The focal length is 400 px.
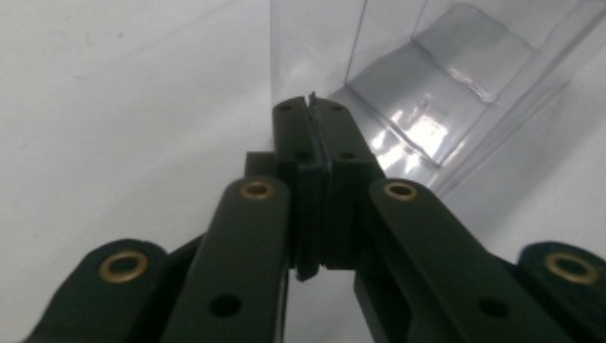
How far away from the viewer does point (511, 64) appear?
181 mm

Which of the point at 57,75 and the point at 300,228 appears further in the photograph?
the point at 57,75

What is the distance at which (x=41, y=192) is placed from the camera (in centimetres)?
13.6

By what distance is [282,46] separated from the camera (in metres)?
0.177

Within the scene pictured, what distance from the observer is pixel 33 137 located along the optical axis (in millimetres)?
146

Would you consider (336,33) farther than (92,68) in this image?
Yes

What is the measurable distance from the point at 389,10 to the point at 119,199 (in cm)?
14.9

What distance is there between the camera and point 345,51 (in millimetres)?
179

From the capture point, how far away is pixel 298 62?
0.174m

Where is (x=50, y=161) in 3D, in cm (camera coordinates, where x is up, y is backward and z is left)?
(0.4, -14.2, 9.5)

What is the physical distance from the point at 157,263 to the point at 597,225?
0.152 meters

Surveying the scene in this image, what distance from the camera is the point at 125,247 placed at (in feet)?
0.221

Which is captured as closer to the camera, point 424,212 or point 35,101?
point 424,212

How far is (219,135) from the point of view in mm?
153

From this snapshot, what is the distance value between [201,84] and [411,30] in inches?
3.96

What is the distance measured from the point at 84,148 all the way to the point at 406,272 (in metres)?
0.130

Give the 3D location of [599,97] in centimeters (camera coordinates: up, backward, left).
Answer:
(3.1, -17.1, -12.3)
